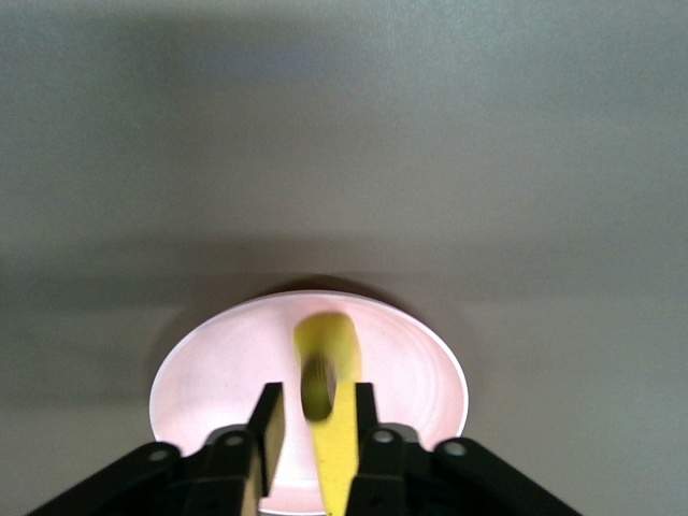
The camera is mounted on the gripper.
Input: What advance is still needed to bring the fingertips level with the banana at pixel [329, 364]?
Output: 1.0 inches
